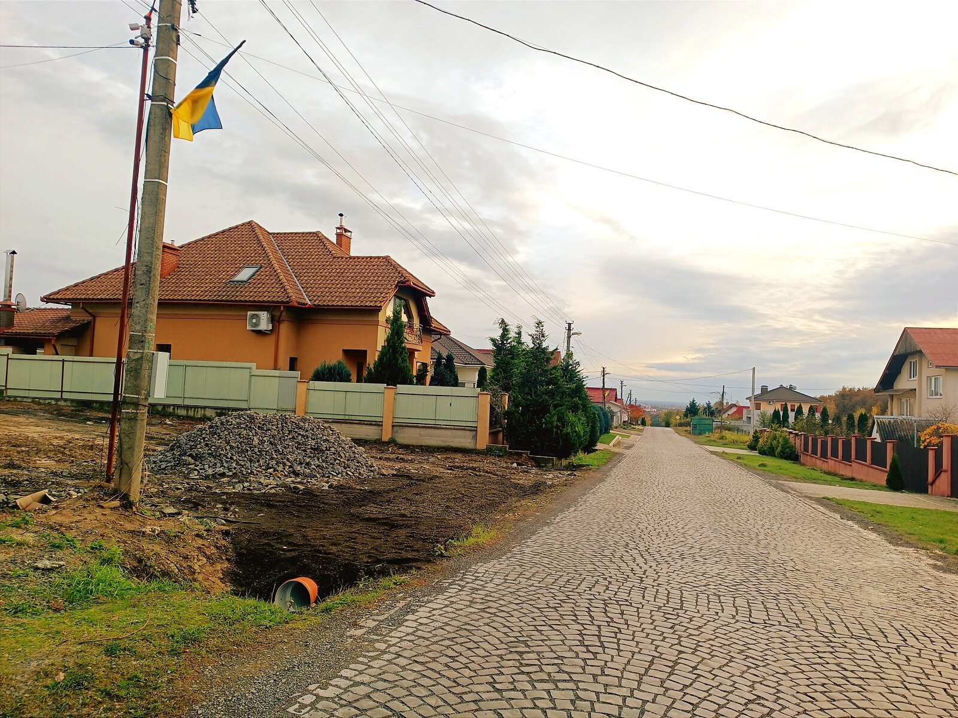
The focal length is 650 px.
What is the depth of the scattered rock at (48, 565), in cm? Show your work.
Opposite edges: (32, 564), (64, 564)
Physical size ≈ 26.5 cm
Size in the image = 64 - 32 = 32 px
Distance = focal length · physical size / size in the image = 650 · 26.5 / 32 = 538.3 cm
